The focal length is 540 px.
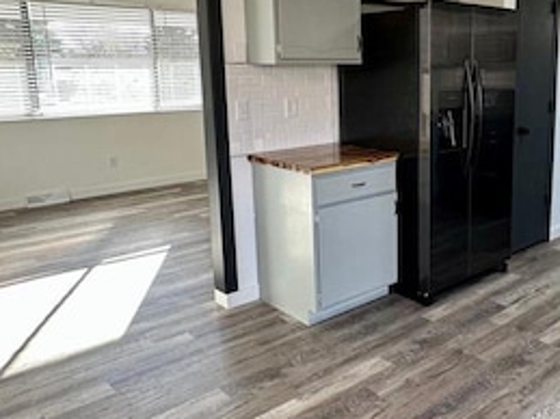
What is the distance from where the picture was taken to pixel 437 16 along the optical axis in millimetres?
2842

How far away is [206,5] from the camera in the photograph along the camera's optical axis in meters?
3.04

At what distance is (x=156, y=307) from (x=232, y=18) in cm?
180

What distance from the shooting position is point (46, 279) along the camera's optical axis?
14.0ft

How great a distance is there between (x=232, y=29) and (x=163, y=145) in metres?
3.86

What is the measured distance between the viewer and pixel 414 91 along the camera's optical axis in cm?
300

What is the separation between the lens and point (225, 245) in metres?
3.40

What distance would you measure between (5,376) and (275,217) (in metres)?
1.46

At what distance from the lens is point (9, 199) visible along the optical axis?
6194mm

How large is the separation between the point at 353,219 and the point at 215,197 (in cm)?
83

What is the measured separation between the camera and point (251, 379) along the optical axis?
273 centimetres

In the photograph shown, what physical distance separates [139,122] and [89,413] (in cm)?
446

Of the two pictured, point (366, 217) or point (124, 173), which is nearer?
point (366, 217)

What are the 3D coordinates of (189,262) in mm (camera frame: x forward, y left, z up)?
(4393, 601, -364)

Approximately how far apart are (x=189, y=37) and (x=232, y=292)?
4.11 metres

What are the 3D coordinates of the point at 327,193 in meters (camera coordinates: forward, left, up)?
(2.97, -0.29, 0.10)

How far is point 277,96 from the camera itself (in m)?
3.36

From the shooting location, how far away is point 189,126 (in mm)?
6909

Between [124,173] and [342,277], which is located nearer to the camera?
[342,277]

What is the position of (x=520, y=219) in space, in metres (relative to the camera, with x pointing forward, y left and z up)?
(3.88, -1.86, -0.07)

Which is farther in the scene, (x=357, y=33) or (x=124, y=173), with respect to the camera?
(x=124, y=173)
